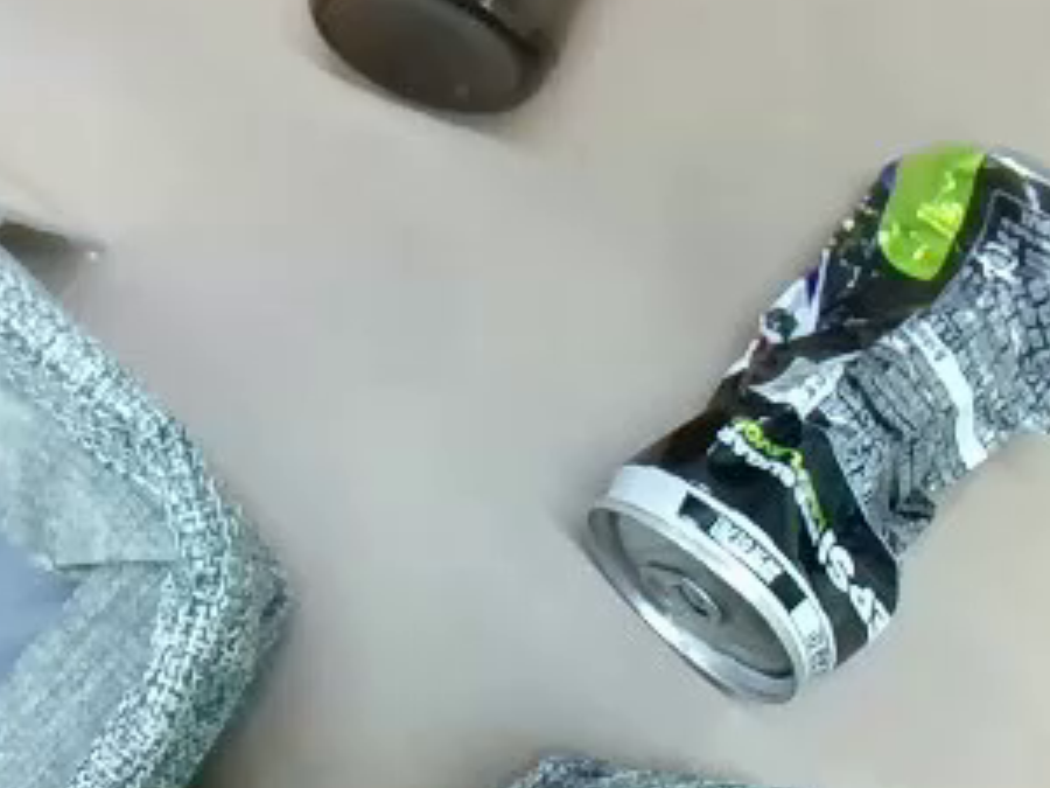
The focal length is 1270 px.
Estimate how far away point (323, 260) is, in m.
0.272
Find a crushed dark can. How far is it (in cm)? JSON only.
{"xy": [953, 320], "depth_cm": 25.2}
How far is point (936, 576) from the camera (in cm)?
28.2
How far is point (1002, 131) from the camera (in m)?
0.302
